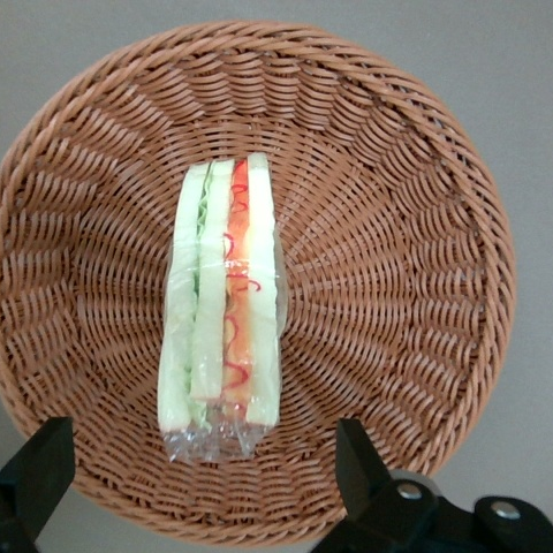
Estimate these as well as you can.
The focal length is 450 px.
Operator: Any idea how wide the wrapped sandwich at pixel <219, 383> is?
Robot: 5.3 centimetres
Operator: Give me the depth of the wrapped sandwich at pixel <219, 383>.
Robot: 17.6 centimetres
